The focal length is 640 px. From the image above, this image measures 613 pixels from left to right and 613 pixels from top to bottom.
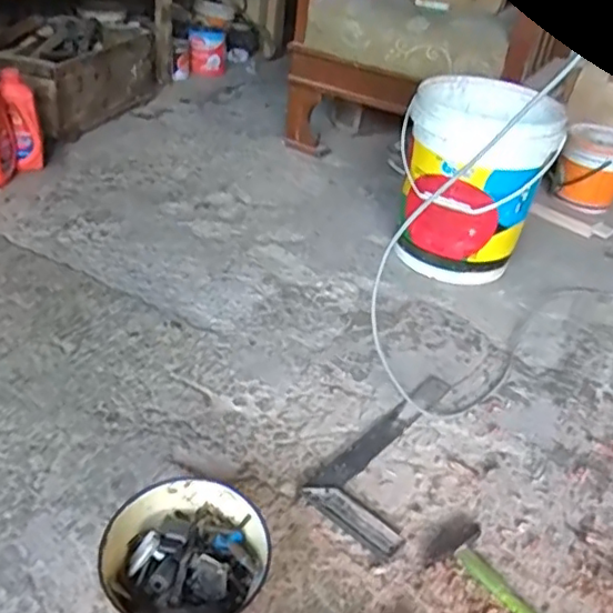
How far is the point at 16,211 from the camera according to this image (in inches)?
57.94

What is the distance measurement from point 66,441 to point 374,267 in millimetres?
766

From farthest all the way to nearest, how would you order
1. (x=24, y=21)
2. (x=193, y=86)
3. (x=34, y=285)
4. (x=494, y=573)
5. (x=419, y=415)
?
(x=193, y=86), (x=24, y=21), (x=34, y=285), (x=419, y=415), (x=494, y=573)

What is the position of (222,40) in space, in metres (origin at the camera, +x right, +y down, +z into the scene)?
(-0.333, -1.057, 2.547)

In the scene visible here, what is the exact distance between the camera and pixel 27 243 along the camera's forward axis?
4.467 ft

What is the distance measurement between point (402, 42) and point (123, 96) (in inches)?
35.34

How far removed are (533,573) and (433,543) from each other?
0.130m

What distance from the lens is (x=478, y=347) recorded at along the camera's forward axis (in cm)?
121.6

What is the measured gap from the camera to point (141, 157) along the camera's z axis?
70.75 inches

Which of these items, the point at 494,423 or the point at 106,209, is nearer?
the point at 494,423

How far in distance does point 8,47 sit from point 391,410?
5.268ft

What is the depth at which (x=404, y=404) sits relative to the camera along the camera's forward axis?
1053mm

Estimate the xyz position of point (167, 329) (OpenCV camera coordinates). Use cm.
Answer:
(-25.3, 4.1, 116.5)

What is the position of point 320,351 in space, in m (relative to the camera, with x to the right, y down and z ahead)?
(0.025, 0.081, 1.158)

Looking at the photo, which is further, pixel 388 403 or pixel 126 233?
pixel 126 233

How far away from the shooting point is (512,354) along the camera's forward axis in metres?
1.209

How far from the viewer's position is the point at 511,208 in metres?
1.313

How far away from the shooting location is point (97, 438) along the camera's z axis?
93.0 centimetres

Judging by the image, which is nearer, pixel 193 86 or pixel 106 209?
pixel 106 209

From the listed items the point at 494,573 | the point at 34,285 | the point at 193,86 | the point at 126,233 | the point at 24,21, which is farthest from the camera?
the point at 193,86

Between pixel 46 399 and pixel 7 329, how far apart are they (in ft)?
0.659

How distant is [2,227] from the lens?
4.576 ft

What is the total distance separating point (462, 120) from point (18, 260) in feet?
3.048
